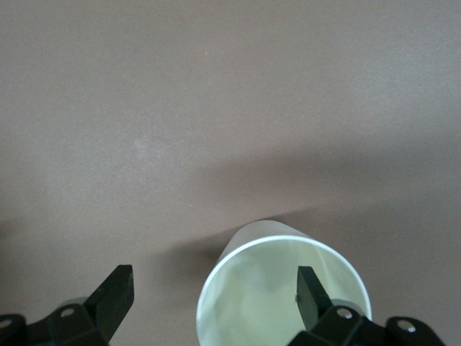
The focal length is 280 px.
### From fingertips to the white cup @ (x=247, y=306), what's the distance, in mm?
The distance separating the white cup @ (x=247, y=306) from the fingertips is 38 mm.

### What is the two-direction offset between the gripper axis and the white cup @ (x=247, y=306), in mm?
The in-plane displacement from the gripper axis to the white cup @ (x=247, y=306) amounts to 20 mm right and 26 mm down.

